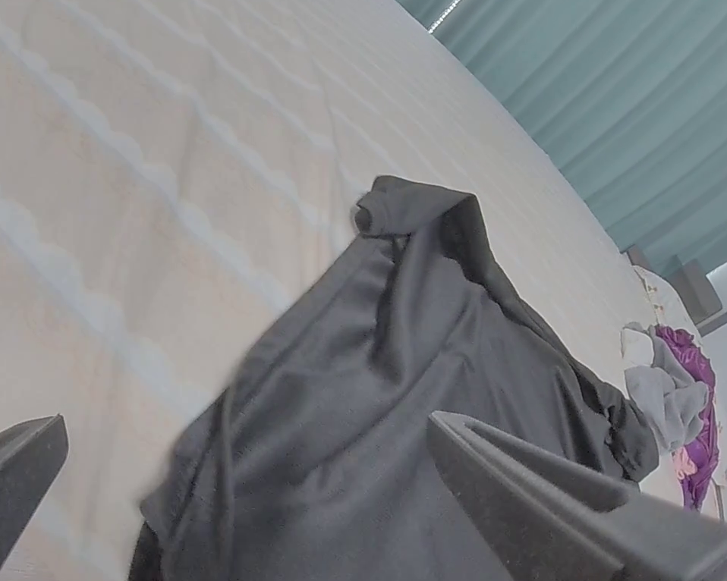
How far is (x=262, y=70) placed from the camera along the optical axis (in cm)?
31.5

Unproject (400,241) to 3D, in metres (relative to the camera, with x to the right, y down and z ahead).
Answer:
(0.028, -0.037, 0.304)

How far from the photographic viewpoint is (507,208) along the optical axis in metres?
0.591

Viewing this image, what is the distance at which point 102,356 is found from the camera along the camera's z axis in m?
0.134

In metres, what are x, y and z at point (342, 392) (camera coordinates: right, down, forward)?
(-0.010, 0.053, 0.206)

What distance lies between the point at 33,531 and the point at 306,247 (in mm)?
203

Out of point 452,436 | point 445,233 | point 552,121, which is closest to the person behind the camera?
point 452,436

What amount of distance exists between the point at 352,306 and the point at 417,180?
22.1cm

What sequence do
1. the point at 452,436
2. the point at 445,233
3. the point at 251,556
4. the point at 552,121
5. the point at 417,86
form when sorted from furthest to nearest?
the point at 552,121
the point at 417,86
the point at 445,233
the point at 251,556
the point at 452,436

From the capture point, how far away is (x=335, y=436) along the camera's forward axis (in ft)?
0.631

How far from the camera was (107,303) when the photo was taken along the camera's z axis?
0.467 feet

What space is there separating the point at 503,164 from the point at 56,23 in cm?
72.9

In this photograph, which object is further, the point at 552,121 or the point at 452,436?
the point at 552,121

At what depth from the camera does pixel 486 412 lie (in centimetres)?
29.5

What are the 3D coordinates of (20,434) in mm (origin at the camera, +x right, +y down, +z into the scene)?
(-74, 36, 65)

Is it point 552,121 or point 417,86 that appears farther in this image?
point 552,121

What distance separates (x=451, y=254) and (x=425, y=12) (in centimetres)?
148.2

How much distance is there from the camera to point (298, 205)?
0.843ft

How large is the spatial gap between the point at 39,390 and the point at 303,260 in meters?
0.160

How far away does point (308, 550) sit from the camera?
160mm

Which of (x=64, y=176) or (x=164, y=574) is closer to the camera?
(x=164, y=574)

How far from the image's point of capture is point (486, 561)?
0.778 ft

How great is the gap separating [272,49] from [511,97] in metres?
1.456
